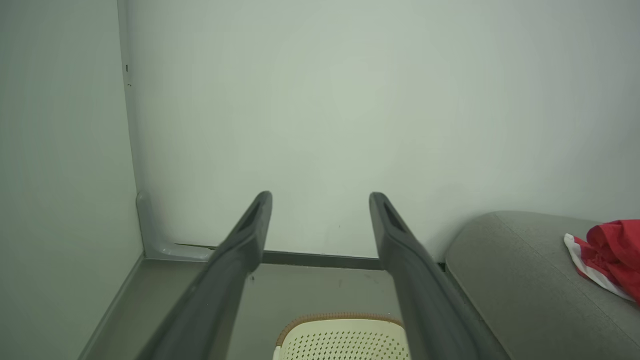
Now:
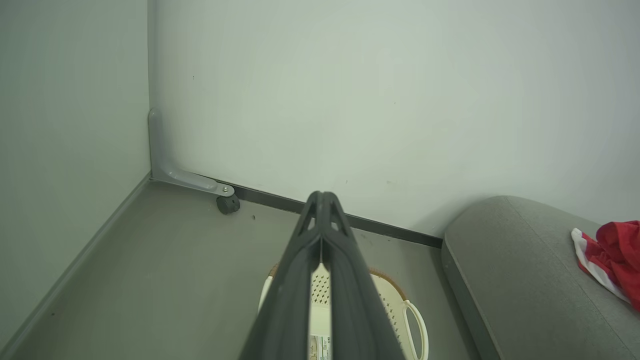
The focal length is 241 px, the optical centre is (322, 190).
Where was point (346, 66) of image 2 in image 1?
[318, 124]
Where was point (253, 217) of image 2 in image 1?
[252, 278]
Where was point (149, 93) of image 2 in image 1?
[135, 179]
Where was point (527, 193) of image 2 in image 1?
[513, 205]
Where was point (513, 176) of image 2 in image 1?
[496, 192]
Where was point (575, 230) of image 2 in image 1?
[567, 236]
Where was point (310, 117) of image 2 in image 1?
[293, 173]
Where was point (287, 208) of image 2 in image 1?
[286, 262]
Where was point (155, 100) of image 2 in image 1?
[141, 183]
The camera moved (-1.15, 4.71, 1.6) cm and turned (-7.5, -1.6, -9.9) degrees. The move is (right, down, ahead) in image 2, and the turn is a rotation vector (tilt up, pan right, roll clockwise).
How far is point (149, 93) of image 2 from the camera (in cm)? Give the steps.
Match in image 1: (135, 179)
Lens distortion: too large to triangulate
Depth by eye ≈ 50.7 cm
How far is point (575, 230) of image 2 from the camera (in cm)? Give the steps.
Match in image 1: (567, 236)
Lens distortion: too large to triangulate
Depth by eye ≈ 56.3 cm
